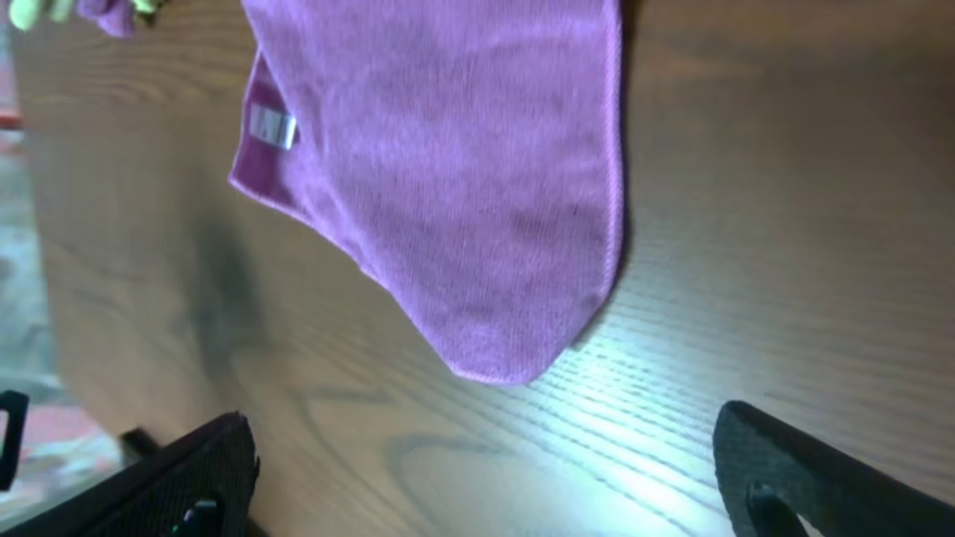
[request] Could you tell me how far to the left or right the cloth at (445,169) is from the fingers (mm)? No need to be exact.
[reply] 14 mm left
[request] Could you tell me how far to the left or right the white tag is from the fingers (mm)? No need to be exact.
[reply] 127 mm left
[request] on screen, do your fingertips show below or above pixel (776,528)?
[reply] above
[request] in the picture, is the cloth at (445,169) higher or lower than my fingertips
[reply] higher
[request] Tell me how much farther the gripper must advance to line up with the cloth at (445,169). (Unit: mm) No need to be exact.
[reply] 149 mm
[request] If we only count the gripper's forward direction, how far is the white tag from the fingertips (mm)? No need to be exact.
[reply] 235 mm
